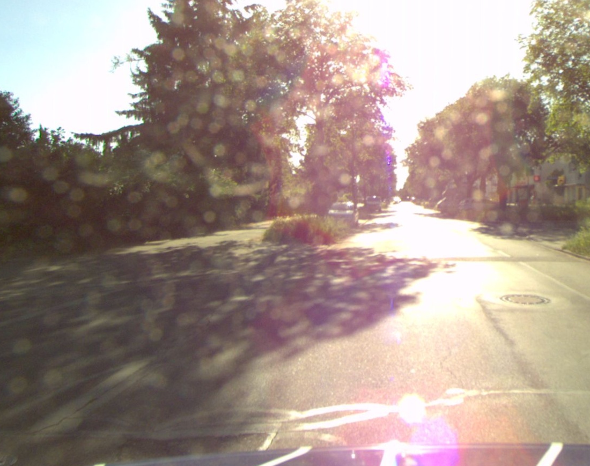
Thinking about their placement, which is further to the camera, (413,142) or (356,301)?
(413,142)

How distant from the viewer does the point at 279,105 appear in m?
23.6

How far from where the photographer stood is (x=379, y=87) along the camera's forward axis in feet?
76.1

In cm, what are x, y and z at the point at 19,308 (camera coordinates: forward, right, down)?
(939, -442, 121)

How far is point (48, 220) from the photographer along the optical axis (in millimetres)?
14991

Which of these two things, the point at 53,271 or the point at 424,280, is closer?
the point at 424,280

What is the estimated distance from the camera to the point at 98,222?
55.1ft

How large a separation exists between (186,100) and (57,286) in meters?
18.9

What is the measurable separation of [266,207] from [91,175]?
2051 cm

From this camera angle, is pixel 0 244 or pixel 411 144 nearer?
pixel 0 244

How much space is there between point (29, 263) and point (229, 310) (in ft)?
28.7

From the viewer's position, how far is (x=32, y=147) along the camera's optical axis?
1514 centimetres

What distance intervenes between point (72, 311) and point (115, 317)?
3.32 ft

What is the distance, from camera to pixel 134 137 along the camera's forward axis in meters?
27.6

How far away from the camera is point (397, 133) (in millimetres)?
40340

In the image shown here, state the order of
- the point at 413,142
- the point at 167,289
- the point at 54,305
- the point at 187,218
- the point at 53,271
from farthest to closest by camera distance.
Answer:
1. the point at 413,142
2. the point at 187,218
3. the point at 53,271
4. the point at 167,289
5. the point at 54,305

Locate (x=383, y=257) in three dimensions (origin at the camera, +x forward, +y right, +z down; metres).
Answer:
(13.48, 2.58, 0.68)

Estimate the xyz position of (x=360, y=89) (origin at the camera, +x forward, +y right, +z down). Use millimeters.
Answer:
(25587, 3664, -7697)

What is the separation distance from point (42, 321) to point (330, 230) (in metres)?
11.9

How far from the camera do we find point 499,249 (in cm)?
1506

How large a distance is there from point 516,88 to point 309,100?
17995 millimetres

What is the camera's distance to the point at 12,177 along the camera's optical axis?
14.2 metres

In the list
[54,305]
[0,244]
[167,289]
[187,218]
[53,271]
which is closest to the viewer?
[54,305]
